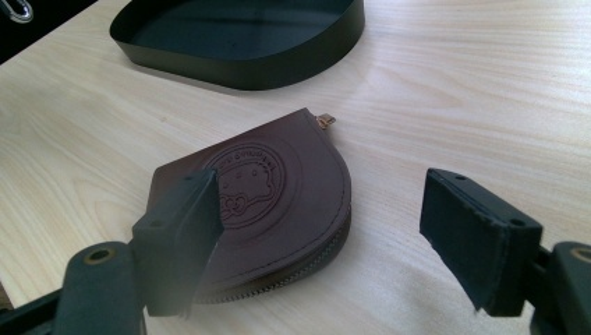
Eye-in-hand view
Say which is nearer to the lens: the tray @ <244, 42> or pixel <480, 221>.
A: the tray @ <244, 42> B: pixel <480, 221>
B

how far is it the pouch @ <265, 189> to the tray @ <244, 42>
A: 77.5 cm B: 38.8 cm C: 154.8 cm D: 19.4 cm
D

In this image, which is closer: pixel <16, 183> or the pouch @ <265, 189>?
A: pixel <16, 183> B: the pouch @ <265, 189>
B

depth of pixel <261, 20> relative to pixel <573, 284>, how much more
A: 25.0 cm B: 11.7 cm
A

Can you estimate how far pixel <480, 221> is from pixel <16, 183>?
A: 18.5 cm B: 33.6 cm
B

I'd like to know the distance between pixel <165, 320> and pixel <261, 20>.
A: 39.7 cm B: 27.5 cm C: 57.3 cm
B

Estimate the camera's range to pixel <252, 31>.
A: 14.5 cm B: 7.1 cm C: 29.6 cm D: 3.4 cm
C

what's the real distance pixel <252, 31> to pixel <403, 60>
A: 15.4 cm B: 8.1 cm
A

